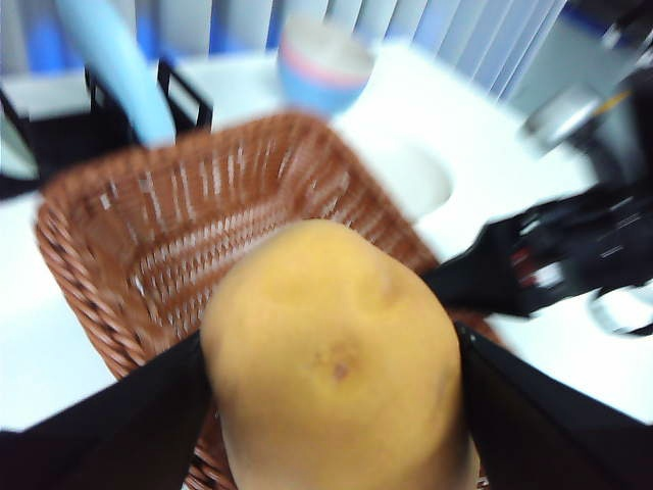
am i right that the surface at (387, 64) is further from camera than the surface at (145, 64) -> Yes
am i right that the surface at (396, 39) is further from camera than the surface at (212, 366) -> Yes
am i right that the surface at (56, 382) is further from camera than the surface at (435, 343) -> Yes
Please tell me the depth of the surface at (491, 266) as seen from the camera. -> ~275 millimetres
